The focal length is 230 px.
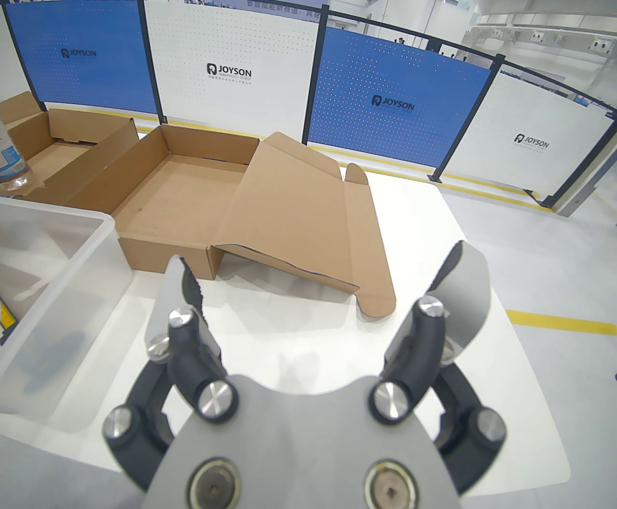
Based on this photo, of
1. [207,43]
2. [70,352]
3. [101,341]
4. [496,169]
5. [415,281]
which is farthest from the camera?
[496,169]

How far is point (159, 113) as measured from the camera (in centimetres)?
226.0

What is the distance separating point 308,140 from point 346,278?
2.315m

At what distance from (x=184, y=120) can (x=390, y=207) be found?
261.6 cm

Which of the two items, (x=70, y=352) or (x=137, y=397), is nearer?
(x=137, y=397)

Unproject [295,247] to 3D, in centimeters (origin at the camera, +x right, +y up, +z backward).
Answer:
(-1.7, -0.3, -32.5)

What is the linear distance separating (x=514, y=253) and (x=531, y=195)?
144.6cm

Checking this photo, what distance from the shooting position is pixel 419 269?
0.393 meters

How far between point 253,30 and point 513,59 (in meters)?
2.707

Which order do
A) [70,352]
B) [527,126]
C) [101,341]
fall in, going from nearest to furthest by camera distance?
[70,352] < [101,341] < [527,126]

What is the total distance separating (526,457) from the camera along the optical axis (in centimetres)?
22.4

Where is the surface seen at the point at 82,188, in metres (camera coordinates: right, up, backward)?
(-0.323, 0.080, -0.309)

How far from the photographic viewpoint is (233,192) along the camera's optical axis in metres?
0.450

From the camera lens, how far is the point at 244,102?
2152 mm

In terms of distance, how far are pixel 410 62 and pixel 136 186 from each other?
2.276 m

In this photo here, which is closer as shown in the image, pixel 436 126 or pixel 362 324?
pixel 362 324

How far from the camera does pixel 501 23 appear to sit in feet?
7.249

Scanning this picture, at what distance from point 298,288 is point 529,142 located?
297.9 centimetres

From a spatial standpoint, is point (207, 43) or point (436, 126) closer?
point (207, 43)

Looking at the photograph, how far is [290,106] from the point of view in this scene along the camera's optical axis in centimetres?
214.6

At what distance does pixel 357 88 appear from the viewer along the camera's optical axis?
6.535ft

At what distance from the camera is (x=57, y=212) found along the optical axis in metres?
0.233

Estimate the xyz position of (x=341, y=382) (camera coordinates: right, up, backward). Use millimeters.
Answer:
(37, -155, -255)
